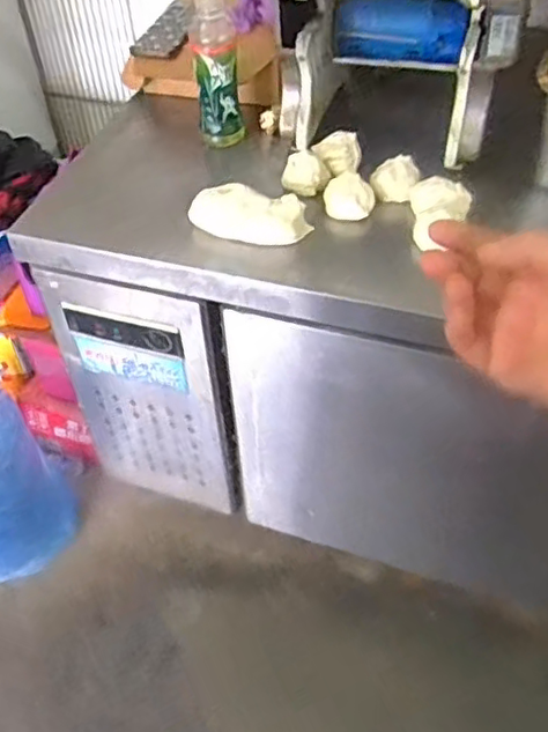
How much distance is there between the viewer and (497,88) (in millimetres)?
965

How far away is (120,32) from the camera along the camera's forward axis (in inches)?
63.64

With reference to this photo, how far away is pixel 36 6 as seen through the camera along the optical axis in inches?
64.41

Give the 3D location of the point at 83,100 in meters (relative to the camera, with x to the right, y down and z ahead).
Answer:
(-0.473, -0.660, 1.759)

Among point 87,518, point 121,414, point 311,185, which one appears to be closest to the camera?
point 311,185

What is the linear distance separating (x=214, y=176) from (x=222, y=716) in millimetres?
967

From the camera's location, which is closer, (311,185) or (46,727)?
(311,185)

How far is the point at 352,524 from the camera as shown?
1.35 meters

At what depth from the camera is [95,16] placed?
1612 mm

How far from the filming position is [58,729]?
1.29 meters

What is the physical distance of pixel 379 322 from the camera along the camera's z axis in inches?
36.12

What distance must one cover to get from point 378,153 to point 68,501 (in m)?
0.97

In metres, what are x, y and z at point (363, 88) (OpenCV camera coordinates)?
(0.149, -0.469, 1.235)

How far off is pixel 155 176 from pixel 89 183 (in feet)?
0.33

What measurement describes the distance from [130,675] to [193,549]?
0.967 feet

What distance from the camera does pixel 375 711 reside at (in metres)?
1.34

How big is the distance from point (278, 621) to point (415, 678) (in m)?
0.27

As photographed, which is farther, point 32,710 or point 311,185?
point 32,710

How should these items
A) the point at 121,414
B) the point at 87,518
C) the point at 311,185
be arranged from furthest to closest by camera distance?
1. the point at 87,518
2. the point at 121,414
3. the point at 311,185

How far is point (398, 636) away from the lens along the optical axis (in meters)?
1.41

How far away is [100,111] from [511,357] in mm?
1600

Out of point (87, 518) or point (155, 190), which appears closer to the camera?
point (155, 190)

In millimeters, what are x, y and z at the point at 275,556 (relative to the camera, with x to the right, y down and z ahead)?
(1, 399, 1520)
